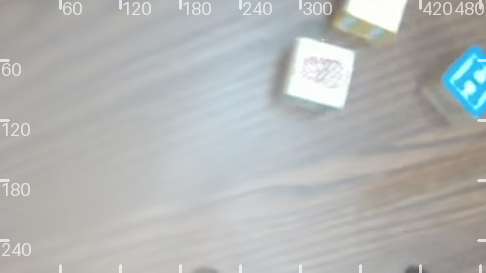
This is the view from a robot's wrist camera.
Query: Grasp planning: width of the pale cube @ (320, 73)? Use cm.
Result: 3.7 centimeters
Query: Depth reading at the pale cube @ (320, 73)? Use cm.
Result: 28.1 centimeters
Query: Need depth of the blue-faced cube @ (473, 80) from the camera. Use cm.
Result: 30.0 centimeters
